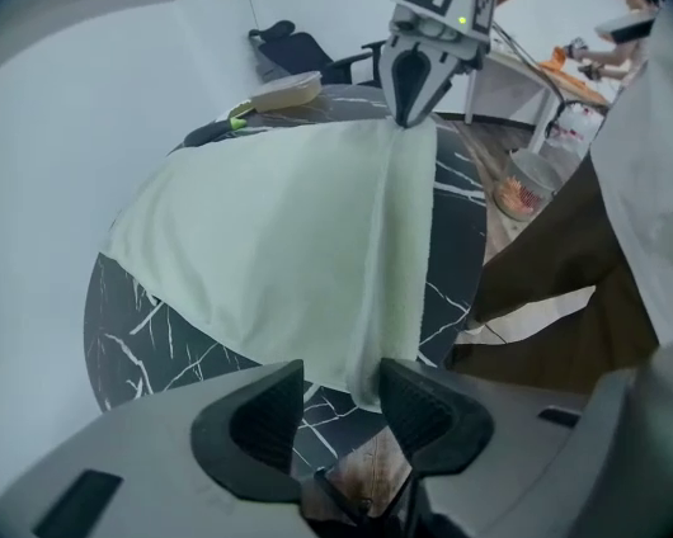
- How far does the spot at column 202, row 113 lie from the point of view of this shot?
- Around 23.6 inches
- what depth is the towel seen at column 269, row 241 at
- Around 6.7 inches
- Give me the depth of the spot at column 225, row 179.
- Around 9.2 inches
- Compute the norm of the vector from the towel seen at column 269, row 241 to the spot at column 451, row 267.
- Around 6.1 inches
- the spot at column 301, row 169 vs the spot at column 404, row 328, which is further away
- The spot at column 301, row 169
